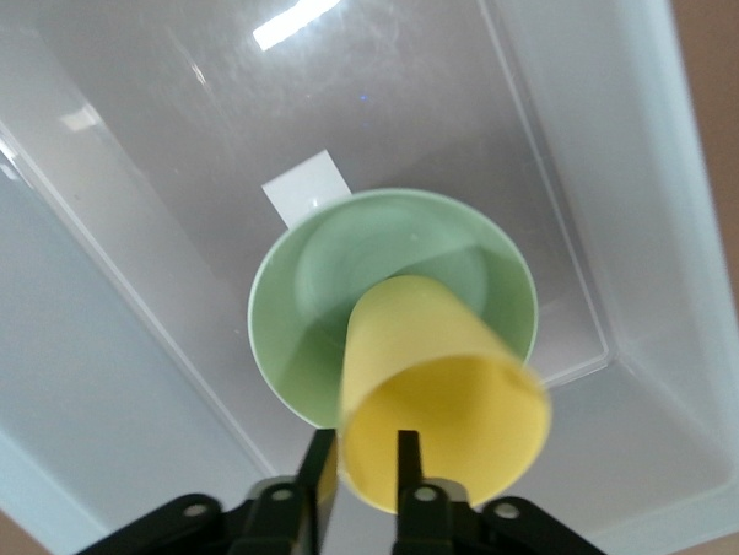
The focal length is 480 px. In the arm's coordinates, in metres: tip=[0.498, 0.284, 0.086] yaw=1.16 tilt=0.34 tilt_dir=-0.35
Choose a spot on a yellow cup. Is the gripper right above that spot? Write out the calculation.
Yellow cup: pixel (430, 371)
Going straight down, the gripper lands at: (366, 457)
Error right in the image ≈ 0.027 m
Error up in the image ≈ -0.005 m, after correcting for the viewing angle (in raw pixels, the point is above the landing spot)
Image right, in the arm's axes = (cos(yaw), sin(yaw)) = (cos(1.16), sin(1.16)) = (0.399, 0.917)
Image up, in the arm's axes = (-sin(yaw), cos(yaw)) = (-0.917, 0.399)
Move = error right * image right + error up * image up = 0.027 * (0.399, 0.917) + (-0.005) * (-0.917, 0.399) = (0.015, 0.023) m
Target = tip + move = (0.498, 0.284) + (0.015, 0.023) = (0.513, 0.307) m
Distance to move = sqrt(0.015^2 + 0.023^2) = 0.027 m
Lined up (within 0.02 m)? 0.027 >= 0.02, so no
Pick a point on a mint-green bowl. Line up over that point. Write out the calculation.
Mint-green bowl: pixel (372, 236)
Going straight down, the gripper lands at: (366, 457)
Error right in the image ≈ 0.002 m
Error up in the image ≈ 0.049 m
Image right, in the arm's axes = (cos(yaw), sin(yaw)) = (cos(1.16), sin(1.16)) = (0.399, 0.917)
Image up, in the arm's axes = (-sin(yaw), cos(yaw)) = (-0.917, 0.399)
Move = error right * image right + error up * image up = 0.002 * (0.399, 0.917) + 0.049 * (-0.917, 0.399) = (-0.044, 0.021) m
Target = tip + move = (0.498, 0.284) + (-0.044, 0.021) = (0.454, 0.305) m
Distance to move = sqrt((-0.044)^2 + 0.021^2) = 0.049 m
Lined up before the move (within 0.02 m)? 0.049 >= 0.02, so no
